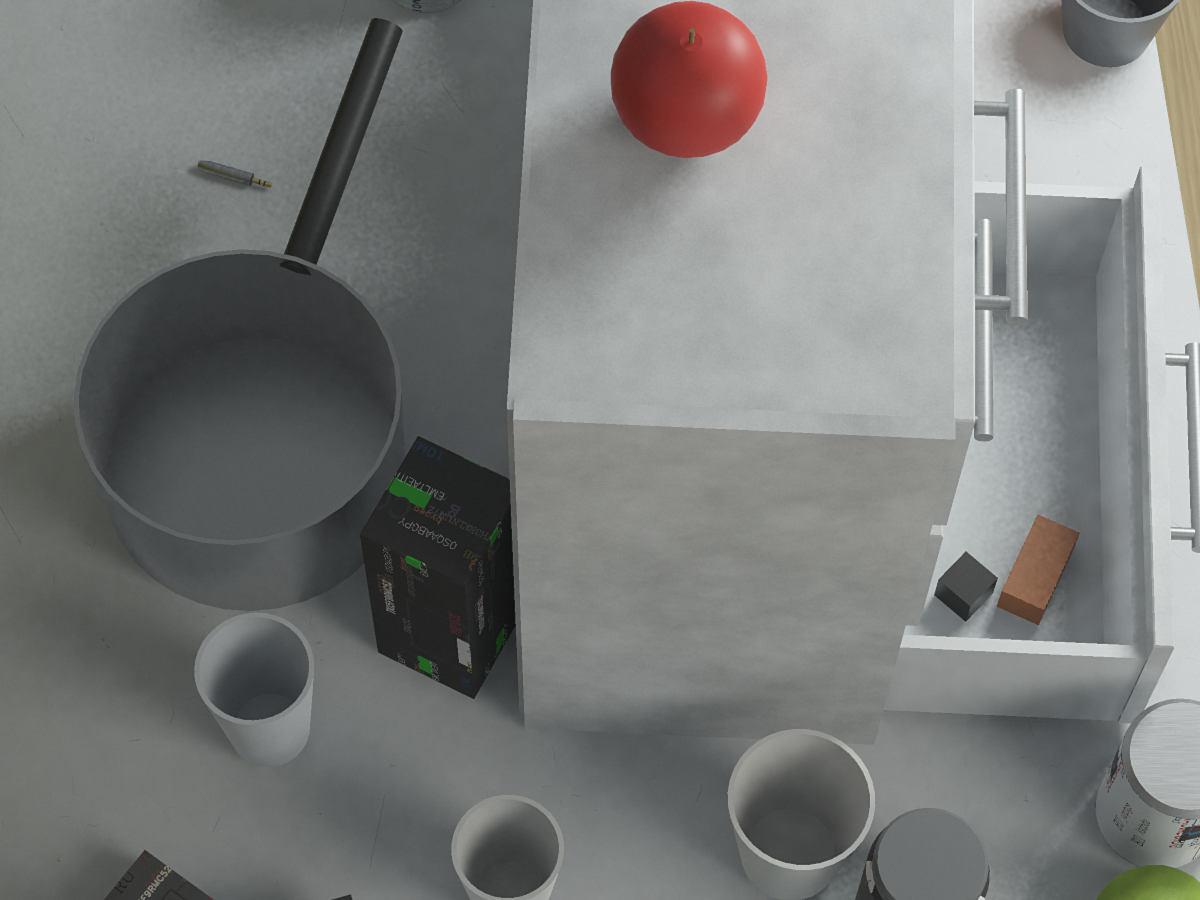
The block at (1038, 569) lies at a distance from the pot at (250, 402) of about 1.7 ft.
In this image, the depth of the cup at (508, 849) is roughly 6.3 ft.
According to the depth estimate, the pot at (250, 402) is 6.7 ft from the camera.
